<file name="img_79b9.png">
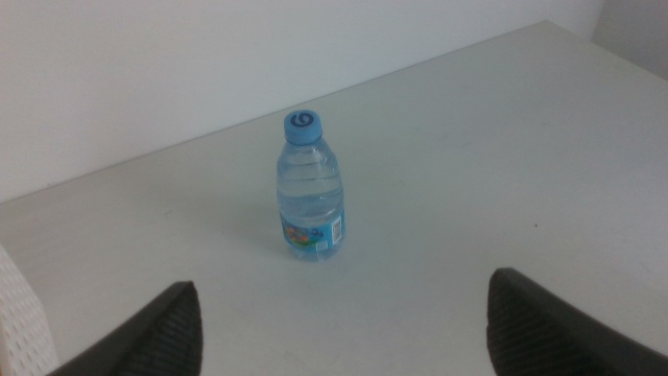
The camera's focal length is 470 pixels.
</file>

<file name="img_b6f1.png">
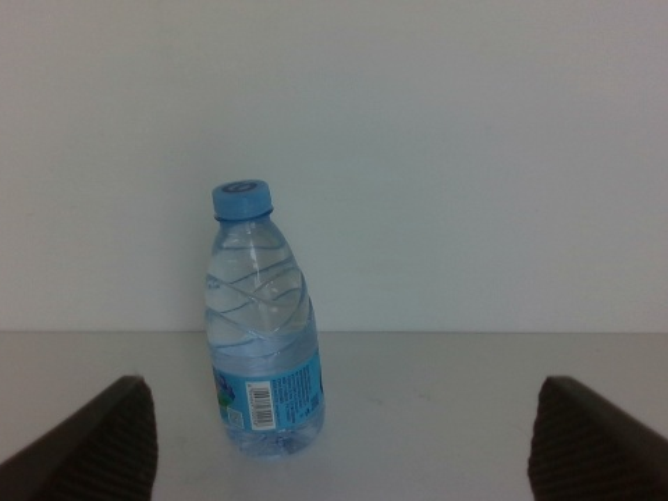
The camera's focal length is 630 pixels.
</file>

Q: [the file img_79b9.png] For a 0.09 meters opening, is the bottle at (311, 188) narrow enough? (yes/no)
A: yes
